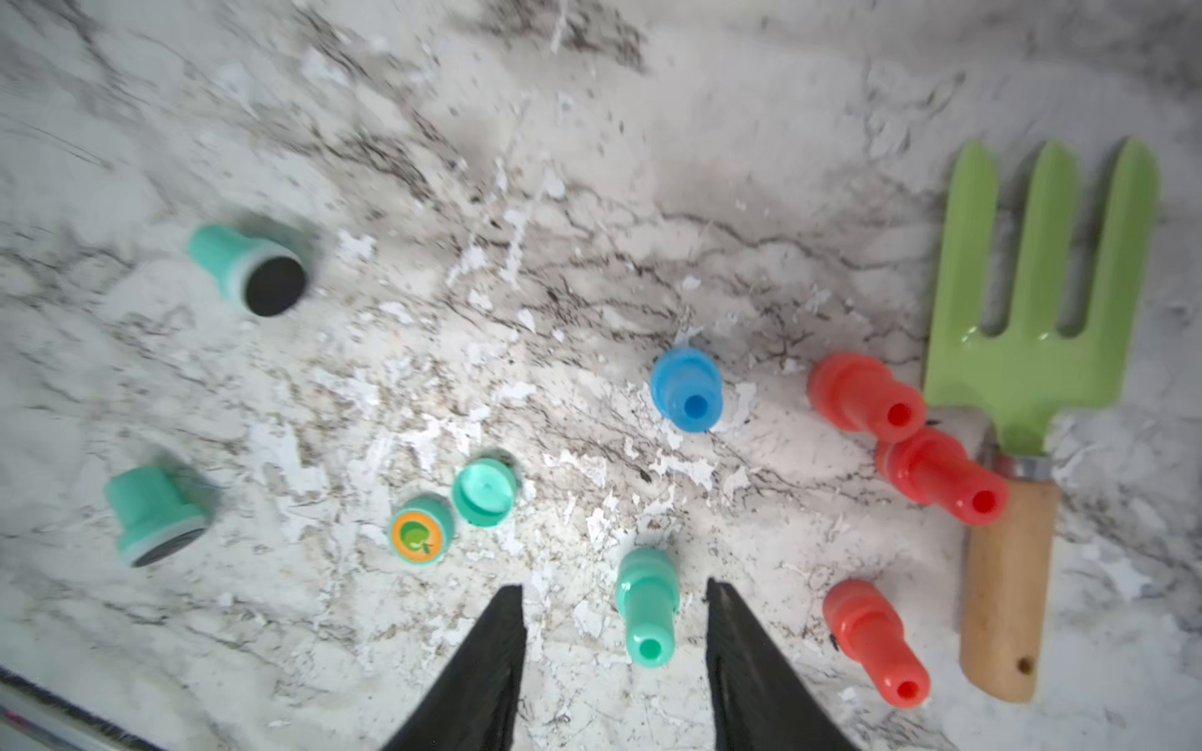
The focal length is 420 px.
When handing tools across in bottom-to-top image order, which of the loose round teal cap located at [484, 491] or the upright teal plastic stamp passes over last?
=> the loose round teal cap
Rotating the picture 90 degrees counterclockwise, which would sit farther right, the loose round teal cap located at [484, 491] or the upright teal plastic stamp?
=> the upright teal plastic stamp
